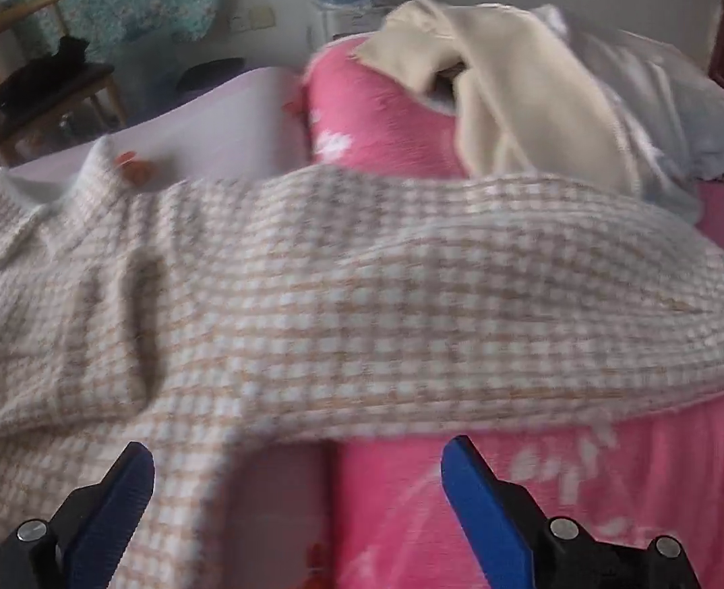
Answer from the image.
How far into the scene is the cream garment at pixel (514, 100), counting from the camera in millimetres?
276 mm, roughly.
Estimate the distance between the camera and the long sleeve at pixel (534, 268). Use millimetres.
The depth is 203 mm.
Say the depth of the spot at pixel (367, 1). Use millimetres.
Estimated at 1157 mm.
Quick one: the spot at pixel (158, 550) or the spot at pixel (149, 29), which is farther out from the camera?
The spot at pixel (149, 29) sits farther back.
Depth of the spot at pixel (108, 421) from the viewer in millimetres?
It's about 193 mm away.
